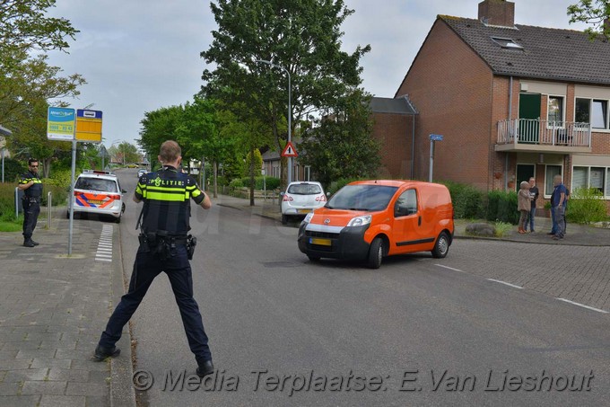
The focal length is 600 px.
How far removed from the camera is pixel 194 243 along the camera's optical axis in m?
4.93

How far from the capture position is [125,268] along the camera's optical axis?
10.7m

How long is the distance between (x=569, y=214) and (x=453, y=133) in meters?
8.73

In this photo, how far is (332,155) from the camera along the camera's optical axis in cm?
2925

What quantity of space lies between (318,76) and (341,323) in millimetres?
22150

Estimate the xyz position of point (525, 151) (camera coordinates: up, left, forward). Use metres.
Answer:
(2.27, -9.62, 26.05)

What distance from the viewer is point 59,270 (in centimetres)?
938

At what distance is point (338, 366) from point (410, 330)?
1.53 meters

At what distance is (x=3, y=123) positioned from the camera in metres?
22.0

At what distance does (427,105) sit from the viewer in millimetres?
32281

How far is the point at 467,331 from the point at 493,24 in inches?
1121

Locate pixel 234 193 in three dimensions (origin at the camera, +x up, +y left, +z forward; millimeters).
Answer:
(818, 5841, 49438)

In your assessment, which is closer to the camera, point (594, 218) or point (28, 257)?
point (28, 257)

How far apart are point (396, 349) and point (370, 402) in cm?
138

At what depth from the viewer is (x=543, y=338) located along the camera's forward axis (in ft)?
20.7

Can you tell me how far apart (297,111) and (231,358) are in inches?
938

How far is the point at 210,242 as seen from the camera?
1516 centimetres

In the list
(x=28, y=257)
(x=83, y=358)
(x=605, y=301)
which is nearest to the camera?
(x=83, y=358)

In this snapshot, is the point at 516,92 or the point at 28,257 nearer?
the point at 28,257

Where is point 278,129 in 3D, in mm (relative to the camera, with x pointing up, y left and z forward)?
(3866, 1391, 31328)

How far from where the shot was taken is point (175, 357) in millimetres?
5391

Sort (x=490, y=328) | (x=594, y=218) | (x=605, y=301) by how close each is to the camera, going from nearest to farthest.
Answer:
(x=490, y=328) < (x=605, y=301) < (x=594, y=218)
